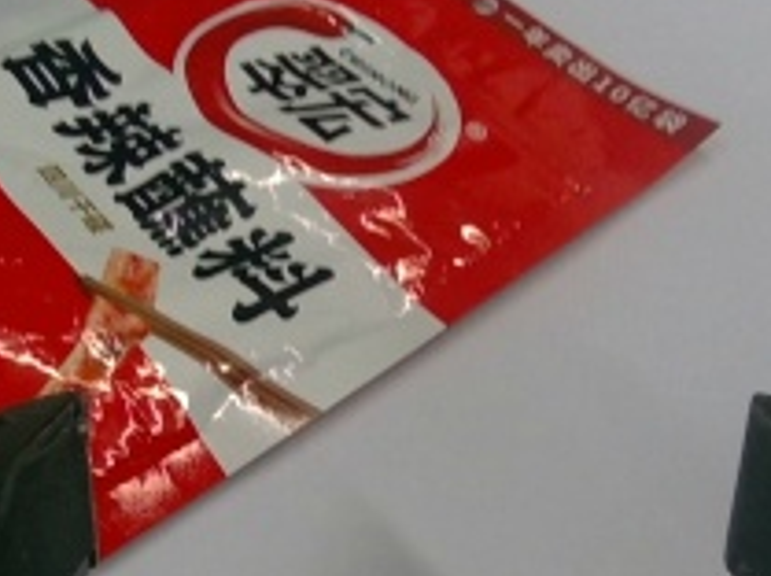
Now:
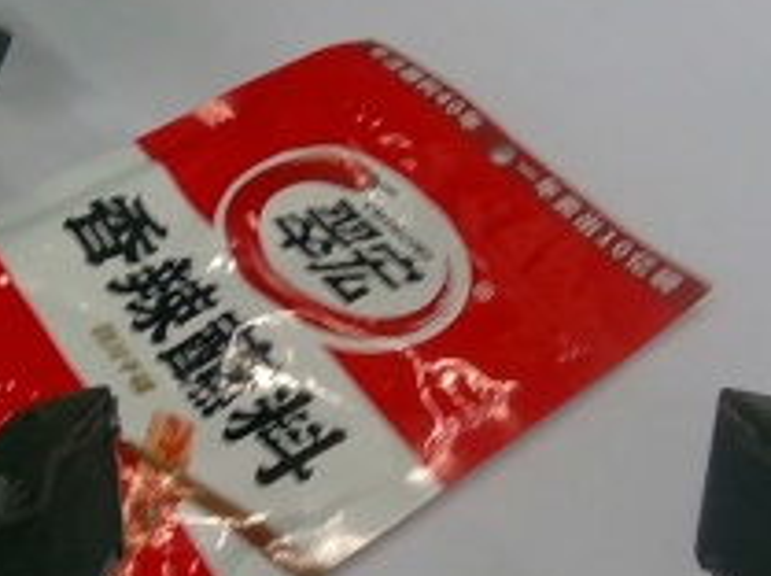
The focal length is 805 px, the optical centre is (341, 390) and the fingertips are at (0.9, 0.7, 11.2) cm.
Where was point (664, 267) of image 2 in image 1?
[667, 108]
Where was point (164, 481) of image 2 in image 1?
[127, 316]
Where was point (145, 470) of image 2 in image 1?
[104, 306]
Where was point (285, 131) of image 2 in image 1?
out of view
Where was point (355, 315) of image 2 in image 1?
[336, 153]
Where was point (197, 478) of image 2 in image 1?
[164, 315]
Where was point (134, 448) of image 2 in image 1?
[91, 282]
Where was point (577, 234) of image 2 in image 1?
[572, 79]
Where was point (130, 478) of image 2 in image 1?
[87, 313]
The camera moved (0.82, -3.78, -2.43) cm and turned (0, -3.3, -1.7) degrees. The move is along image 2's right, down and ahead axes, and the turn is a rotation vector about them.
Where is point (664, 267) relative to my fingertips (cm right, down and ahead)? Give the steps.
Match in image 1: (667, 108)
Lens distortion: small
Without the rotation = (667, 108) rotated by (0, 3.3, 1.7) degrees = (731, 111)
Shift in y = 111 - 267 = -156 px
Pixels from centre = 111 - 390 = -279 px
Depth = (focal length * move down - pixels from centre * move ahead) / shift = (805 * (-3.78) - (-279) * (-2.43)) / (-156) = (-3042.9 - 677.97) / (-156) = -3720.87 / (-156) = 23.9 cm
Right of the camera = (x - centre x) * depth / focal length = (664 - 341) * 23.9 / 805 = 9.6 cm
Down from the camera = (y - centre y) * depth / focal length = (267 - 390) * 23.9 / 805 = -3.7 cm
From the fingertips = (right, down, depth) - fingertips = (9.6, -3.7, 23.9) - (0.9, 0.7, 11.2) = (8.7, -4.4, 12.7) cm
Is that point where the fingertips would close? no
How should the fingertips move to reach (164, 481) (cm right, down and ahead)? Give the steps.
Match in image 1: (127, 316)
Lens distortion: small
Without the rotation = (127, 316) rotated by (0, 3.3, 1.7) degrees = (178, 311)
Shift in y = 311 - 481 = -170 px
Pixels from centre = 311 - 390 = -79 px
Depth = (focal length * move down - pixels from centre * move ahead) / shift = (805 * (-3.78) - (-79) * (-2.43)) / (-170) = (-3042.9 - 191.97) / (-170) = -3234.87 / (-170) = 19.0 cm
Right of the camera = (x - centre x) * depth / focal length = (164 - 341) * 19.0 / 805 = -4.2 cm
Down from the camera = (y - centre y) * depth / focal length = (481 - 390) * 19.0 / 805 = 2.1 cm
From the fingertips = (right, down, depth) - fingertips = (-4.2, 2.1, 19.0) - (0.9, 0.7, 11.2) = (-5.1, 1.4, 7.8) cm
Is that point where the fingertips would close? no
